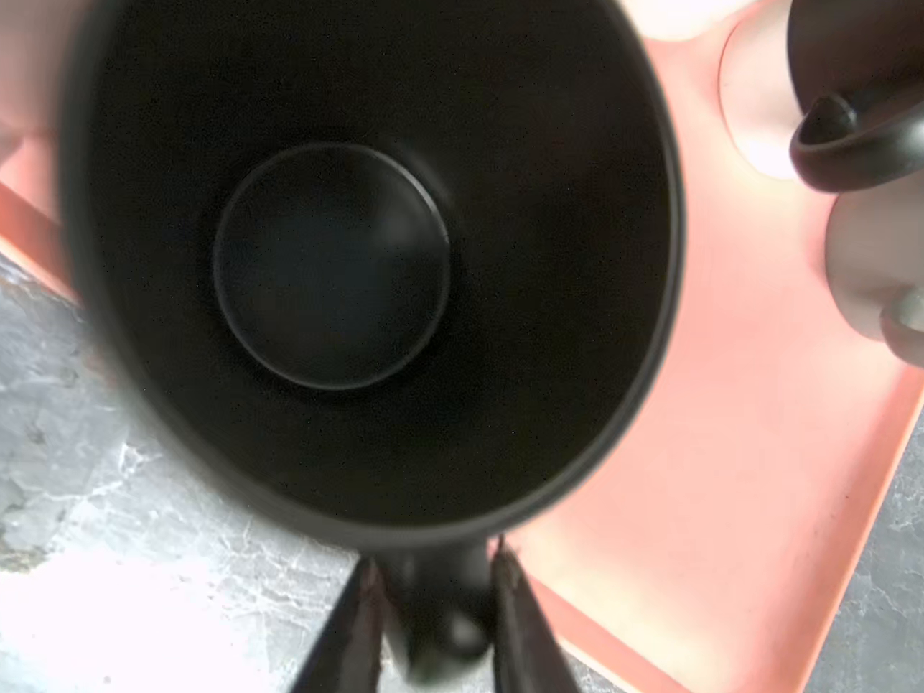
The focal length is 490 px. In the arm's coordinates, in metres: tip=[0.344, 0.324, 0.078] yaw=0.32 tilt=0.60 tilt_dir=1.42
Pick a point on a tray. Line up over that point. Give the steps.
Tray: at (732, 492)
Spot straight below the gripper: (427, 587)
Offset right in the picture ≈ 0.150 m
Offset up in the picture ≈ -0.014 m (measured parallel to the ground, though from here the point appears above the landing spot)
Picture right, in the arm's axes = (cos(yaw), sin(yaw)) = (cos(0.32), sin(0.32)) = (0.949, 0.315)
Picture up, in the arm's axes = (-sin(yaw), cos(yaw)) = (-0.315, 0.949)
Move = offset right × picture right + offset up × picture up = 0.150 × (0.949, 0.315) + (-0.014) × (-0.315, 0.949) = (0.147, 0.034) m
Goal = tip + move = (0.344, 0.324) + (0.147, 0.034) = (0.491, 0.358) m
Length of the move = √(0.147² + 0.034²) = 0.151 m
Lined up already (within 0.02 m)? 0.151 ≥ 0.02, so no
